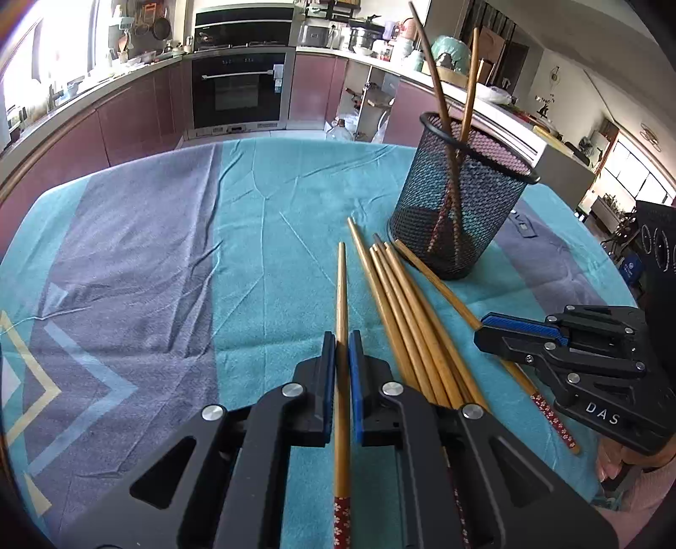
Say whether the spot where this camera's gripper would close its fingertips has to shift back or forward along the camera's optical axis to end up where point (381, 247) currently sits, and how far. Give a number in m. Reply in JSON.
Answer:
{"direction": "forward", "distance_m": 0.054}

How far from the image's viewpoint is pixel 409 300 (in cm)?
15.4

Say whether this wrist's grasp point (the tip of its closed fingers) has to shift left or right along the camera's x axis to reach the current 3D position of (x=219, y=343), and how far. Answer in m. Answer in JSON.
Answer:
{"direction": "left", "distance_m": 0.062}

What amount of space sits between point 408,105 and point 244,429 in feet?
4.186

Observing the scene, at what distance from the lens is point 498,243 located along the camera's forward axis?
226mm

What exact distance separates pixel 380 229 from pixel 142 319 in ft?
0.592

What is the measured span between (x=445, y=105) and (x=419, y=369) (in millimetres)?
173

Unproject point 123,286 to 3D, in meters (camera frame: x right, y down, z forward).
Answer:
(-0.142, 0.009, 0.126)

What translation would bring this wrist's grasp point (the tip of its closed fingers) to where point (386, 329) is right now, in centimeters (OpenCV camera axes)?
(2.7, -0.3, 1.4)

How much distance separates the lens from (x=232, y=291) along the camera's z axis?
0.143 meters

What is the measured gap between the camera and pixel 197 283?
0.141 meters

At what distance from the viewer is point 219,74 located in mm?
1389

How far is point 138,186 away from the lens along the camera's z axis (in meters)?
0.184

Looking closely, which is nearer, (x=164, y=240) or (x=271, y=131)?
(x=164, y=240)

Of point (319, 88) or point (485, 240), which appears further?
point (319, 88)

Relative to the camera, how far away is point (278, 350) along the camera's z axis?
0.417 ft

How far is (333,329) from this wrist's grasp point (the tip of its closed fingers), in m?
0.011

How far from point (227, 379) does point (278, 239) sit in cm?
10.0

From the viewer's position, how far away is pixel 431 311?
153mm

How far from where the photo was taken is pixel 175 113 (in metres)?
1.348

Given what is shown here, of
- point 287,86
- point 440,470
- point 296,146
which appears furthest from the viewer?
point 287,86

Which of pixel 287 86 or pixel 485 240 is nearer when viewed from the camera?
pixel 485 240

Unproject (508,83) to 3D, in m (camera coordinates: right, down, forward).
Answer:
(1.639, -1.836, 1.603)

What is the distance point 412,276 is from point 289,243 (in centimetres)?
8.8

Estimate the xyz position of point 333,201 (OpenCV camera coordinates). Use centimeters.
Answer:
(-0.5, -6.0, 21.4)

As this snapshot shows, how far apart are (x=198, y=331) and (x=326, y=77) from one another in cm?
228.8

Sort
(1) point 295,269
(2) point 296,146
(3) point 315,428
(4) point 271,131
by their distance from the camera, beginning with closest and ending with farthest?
1. (3) point 315,428
2. (1) point 295,269
3. (2) point 296,146
4. (4) point 271,131
